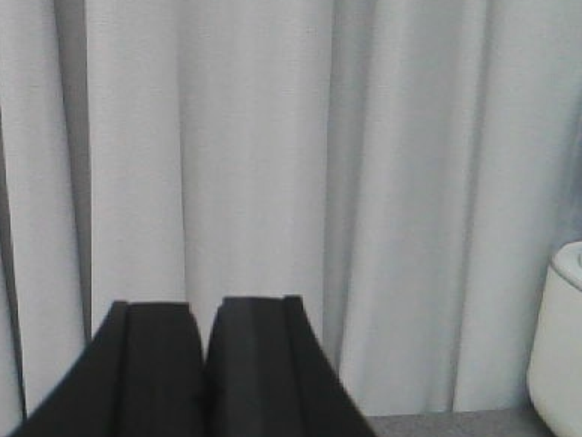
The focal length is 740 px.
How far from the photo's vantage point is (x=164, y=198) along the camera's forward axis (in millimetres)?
649

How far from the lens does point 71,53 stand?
0.598 meters

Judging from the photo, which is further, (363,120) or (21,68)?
(363,120)

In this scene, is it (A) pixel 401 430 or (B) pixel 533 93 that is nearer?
(B) pixel 533 93

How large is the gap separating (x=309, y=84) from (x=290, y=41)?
42mm

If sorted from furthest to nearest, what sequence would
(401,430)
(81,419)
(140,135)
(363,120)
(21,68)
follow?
(401,430) → (363,120) → (140,135) → (21,68) → (81,419)

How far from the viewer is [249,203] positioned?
68.3 centimetres

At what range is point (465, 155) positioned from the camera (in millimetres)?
727

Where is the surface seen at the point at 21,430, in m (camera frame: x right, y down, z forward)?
(-0.029, 0.023, 0.079)

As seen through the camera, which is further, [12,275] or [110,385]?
[12,275]

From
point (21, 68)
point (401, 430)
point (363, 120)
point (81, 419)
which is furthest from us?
point (401, 430)

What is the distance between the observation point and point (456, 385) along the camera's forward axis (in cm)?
78.2

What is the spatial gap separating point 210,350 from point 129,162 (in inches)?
21.32

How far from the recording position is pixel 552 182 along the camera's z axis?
713 millimetres

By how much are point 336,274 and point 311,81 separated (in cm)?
19.3

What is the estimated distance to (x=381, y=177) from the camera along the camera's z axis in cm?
68.1

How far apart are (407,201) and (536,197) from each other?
0.388 feet

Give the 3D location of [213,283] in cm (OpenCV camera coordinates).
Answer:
(-7.4, 6.2, 71.2)

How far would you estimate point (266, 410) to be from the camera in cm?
8.7

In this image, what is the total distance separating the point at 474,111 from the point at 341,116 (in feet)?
0.423

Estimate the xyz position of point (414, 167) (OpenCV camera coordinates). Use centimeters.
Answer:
(11.2, -4.7, 69.6)

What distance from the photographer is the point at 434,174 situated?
715mm

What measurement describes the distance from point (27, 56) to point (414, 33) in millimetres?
326
